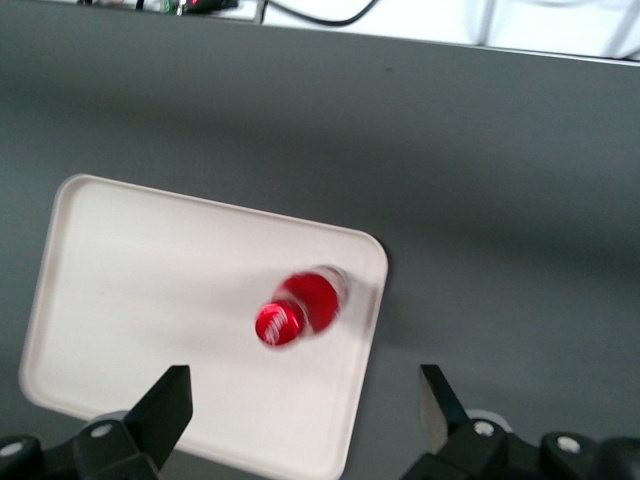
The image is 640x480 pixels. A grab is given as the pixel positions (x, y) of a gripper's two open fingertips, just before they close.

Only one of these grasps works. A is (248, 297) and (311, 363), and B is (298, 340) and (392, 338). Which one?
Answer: A

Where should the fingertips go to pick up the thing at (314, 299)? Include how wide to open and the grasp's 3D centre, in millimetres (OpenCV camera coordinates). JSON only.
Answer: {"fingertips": [[270, 270], [315, 357]], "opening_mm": 72, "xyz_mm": [-24, 54, 285]}

